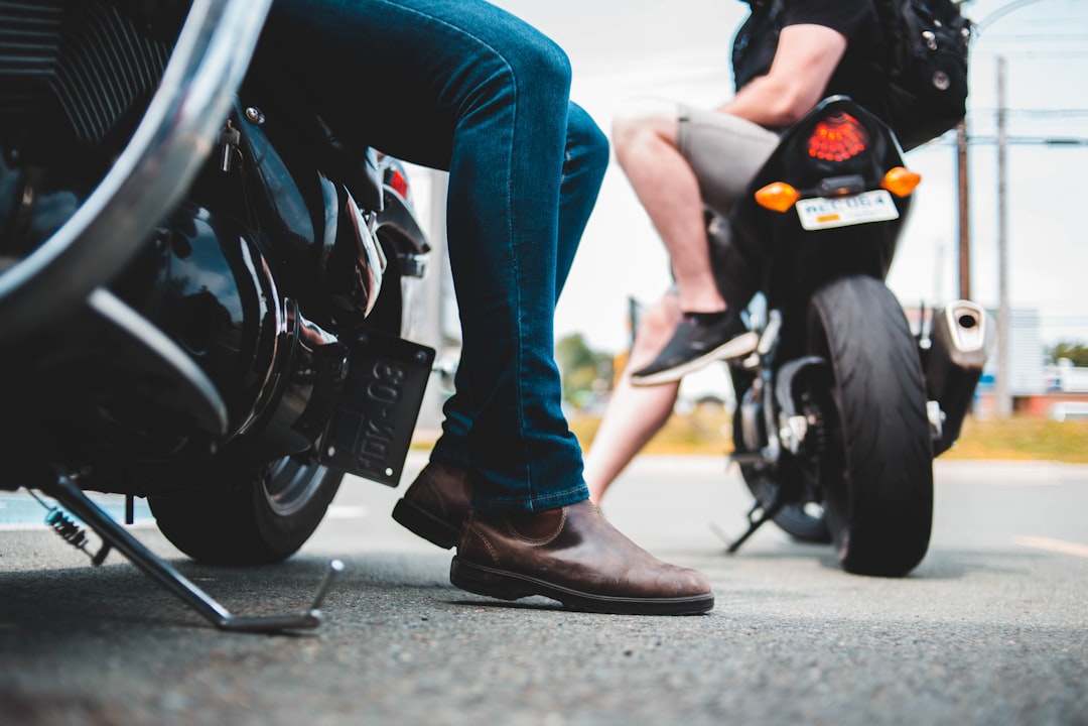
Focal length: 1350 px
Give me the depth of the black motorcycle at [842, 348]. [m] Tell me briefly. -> The black motorcycle at [842, 348] is at a depth of 2.25m.
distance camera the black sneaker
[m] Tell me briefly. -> The estimated depth of the black sneaker from the camera is 2.44m.
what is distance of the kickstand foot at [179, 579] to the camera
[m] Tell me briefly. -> The kickstand foot at [179, 579] sits 1.41m from the camera.
